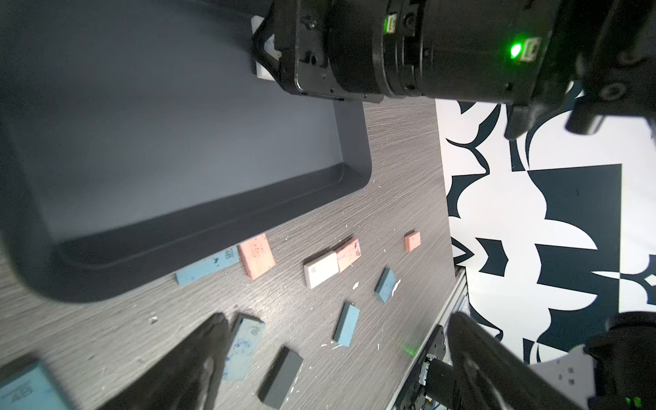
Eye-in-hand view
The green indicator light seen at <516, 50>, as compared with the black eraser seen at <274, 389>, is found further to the right in the image.
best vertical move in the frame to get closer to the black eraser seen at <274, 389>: down
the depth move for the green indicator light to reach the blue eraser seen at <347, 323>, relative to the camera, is farther
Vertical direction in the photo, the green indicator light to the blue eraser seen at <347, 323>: down.
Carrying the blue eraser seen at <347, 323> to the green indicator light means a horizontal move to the right in the frame.
